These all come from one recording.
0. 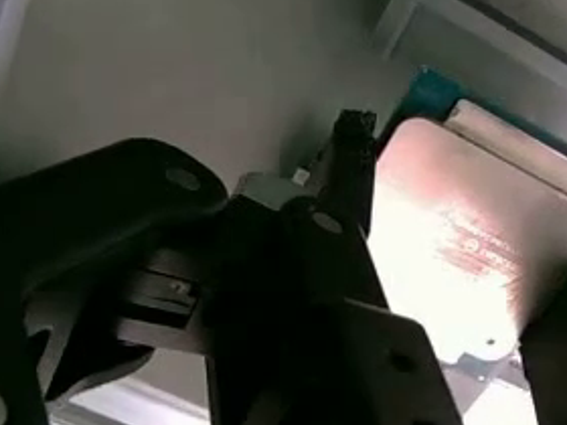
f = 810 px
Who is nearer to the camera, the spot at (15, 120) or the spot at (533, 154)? the spot at (533, 154)
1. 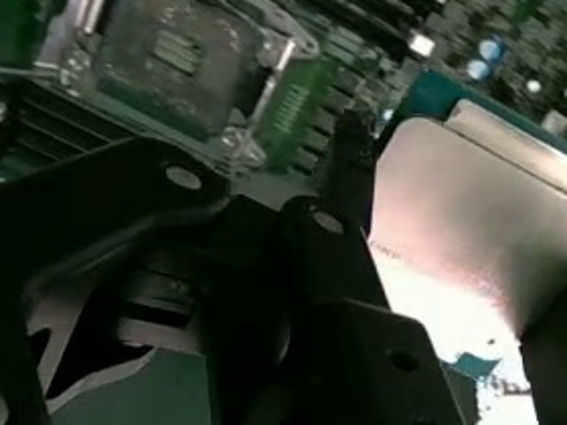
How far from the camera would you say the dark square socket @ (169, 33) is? 35.1 centimeters
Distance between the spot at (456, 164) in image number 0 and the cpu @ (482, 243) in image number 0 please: 1.6 centimeters
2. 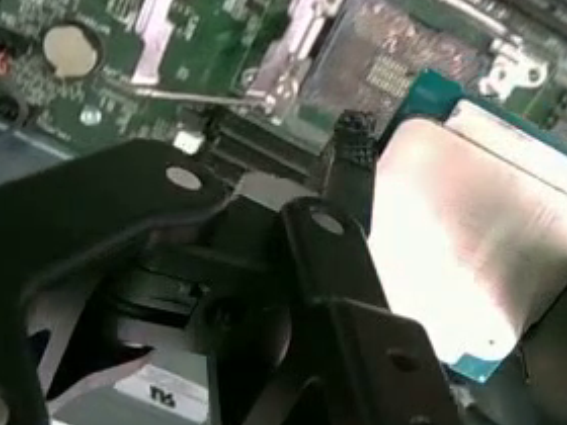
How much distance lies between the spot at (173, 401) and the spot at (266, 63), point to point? 12.9 centimeters
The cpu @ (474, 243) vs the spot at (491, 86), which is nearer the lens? the cpu @ (474, 243)
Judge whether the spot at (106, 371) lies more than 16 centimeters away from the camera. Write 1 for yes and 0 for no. 0
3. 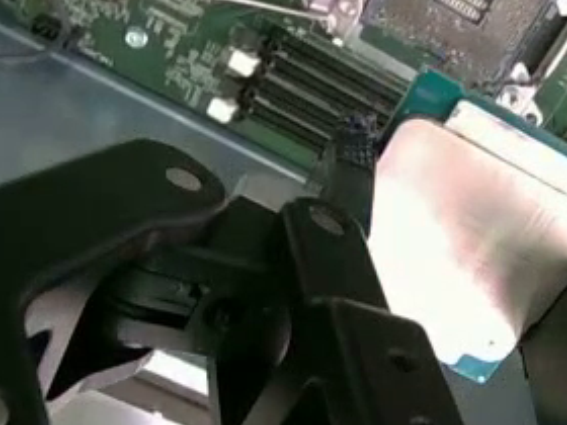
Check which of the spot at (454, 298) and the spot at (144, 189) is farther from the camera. the spot at (454, 298)
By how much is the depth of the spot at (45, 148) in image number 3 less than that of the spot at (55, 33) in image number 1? 8.2 centimeters
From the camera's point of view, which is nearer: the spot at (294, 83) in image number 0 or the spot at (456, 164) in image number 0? the spot at (456, 164) in image number 0
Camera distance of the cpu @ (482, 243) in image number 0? 14.2 centimeters
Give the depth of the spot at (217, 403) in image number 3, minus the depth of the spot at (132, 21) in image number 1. -24.4 centimeters
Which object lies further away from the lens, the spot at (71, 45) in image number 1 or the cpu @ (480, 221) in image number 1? the spot at (71, 45) in image number 1
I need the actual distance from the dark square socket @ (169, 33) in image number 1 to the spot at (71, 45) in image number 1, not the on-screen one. 4.0 centimeters
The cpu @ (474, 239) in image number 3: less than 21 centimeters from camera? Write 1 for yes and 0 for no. 1
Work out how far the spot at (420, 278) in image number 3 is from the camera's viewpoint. 14.7 centimeters
